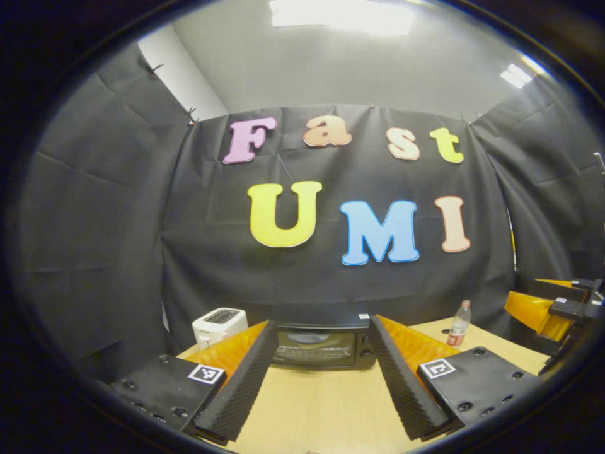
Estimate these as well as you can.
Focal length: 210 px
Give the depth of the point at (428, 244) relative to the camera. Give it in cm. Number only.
80
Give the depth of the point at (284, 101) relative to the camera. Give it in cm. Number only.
223
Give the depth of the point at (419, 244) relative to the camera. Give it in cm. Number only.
81
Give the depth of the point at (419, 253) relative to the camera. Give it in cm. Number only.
80
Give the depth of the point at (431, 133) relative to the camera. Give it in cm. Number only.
91
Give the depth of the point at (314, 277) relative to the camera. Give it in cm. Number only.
84
